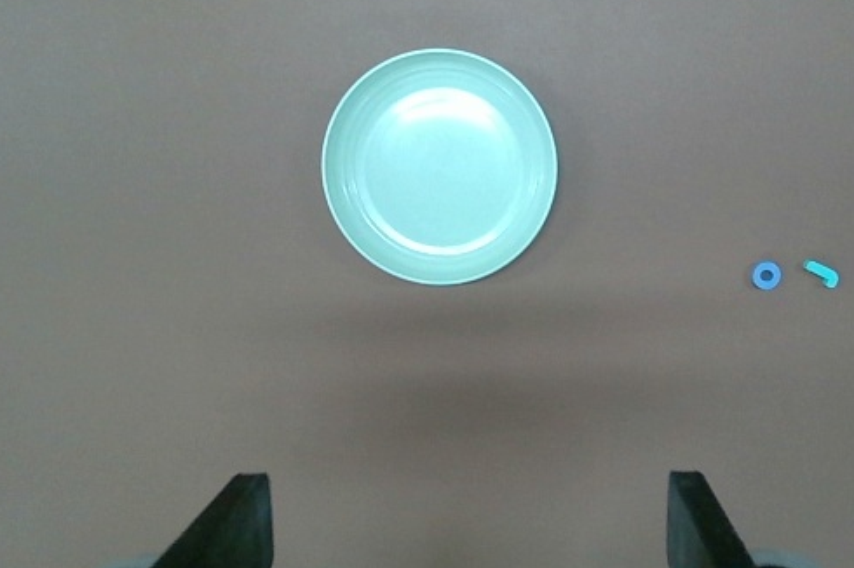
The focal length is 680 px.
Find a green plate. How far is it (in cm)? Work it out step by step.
Location: (441, 164)
Opposite edges: (355, 83), (523, 250)
Span in pixels = sqrt((523 - 355)^2 + (250 - 83)^2) = 237 px
Actual span: about 19.8 cm
Distance from the camera = focal length * actual span / span in pixels = 680 * 19.8 / 237 = 56.8 cm
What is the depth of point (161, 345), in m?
0.609
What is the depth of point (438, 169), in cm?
58.5
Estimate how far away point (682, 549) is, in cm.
13.8
